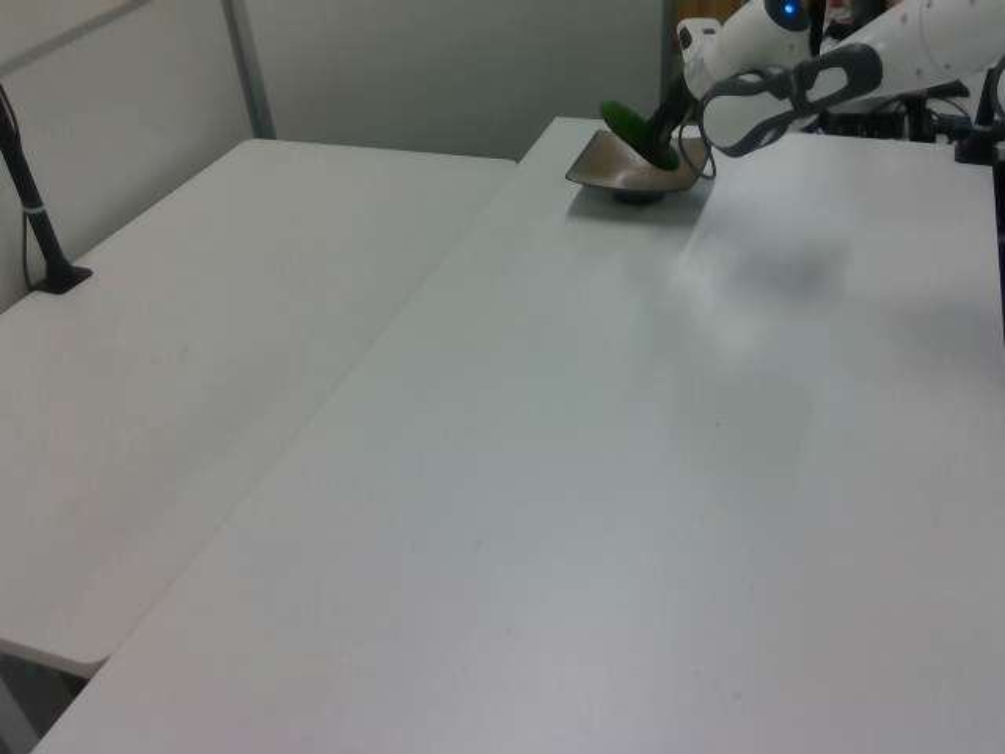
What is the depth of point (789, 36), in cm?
124.4
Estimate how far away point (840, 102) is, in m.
1.15
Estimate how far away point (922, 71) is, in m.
1.09
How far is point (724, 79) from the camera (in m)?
1.34
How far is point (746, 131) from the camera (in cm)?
123.7
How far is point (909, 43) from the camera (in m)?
1.08
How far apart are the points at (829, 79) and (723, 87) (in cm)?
15.6
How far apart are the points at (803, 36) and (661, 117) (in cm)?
27.4
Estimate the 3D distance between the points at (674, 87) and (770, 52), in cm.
18.5
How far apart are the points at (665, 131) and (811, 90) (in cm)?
32.9
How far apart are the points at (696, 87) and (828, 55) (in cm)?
26.6
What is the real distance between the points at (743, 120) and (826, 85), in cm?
12.0
